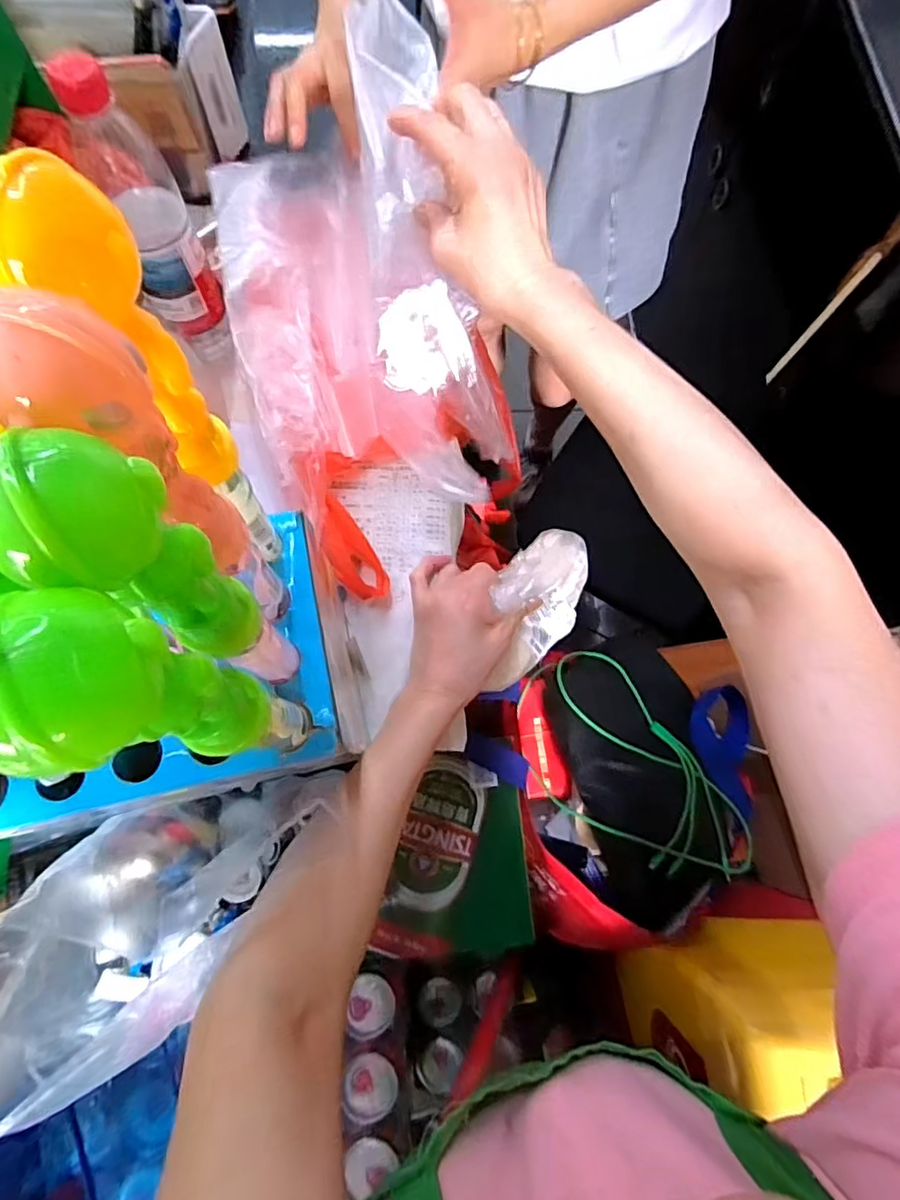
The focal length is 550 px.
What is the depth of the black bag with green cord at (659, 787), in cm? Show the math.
Endpoints: (598, 645), (682, 927)
Actual span ≈ 33.7 cm
Span in pixels = √((682 - 598)² + (927 - 645)²) = 294 px
Distance = focal length × actual span / span in pixels = 550 × 33.7 / 294 = 63.0 cm
